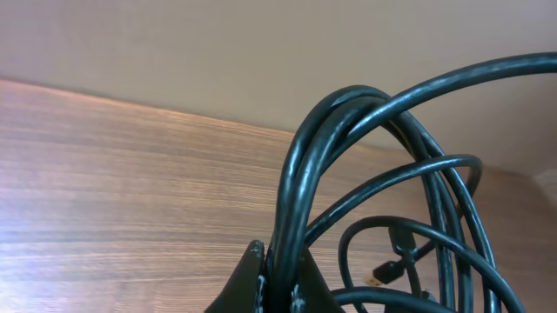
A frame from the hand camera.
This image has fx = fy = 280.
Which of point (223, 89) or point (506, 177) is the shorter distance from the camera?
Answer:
Point (223, 89).
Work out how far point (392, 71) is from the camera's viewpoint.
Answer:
0.464 m.
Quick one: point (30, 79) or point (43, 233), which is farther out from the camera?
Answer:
Point (30, 79).
